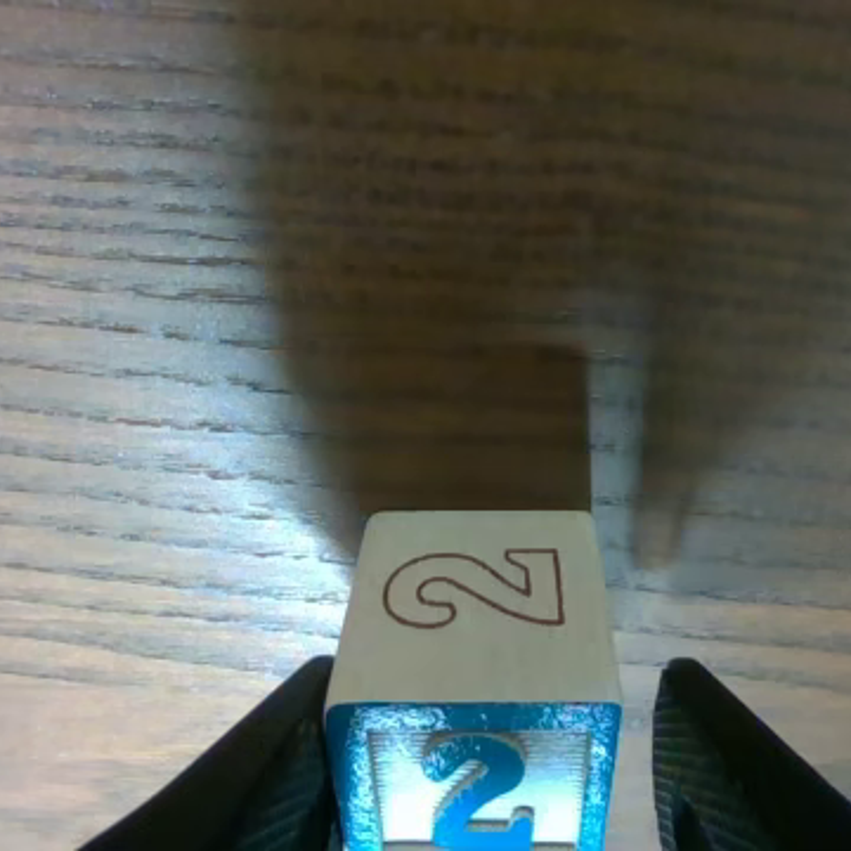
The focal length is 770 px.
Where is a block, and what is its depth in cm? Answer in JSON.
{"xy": [473, 707], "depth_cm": 7.4}
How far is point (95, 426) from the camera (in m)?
0.095
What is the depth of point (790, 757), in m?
0.068
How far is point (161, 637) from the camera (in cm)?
11.4
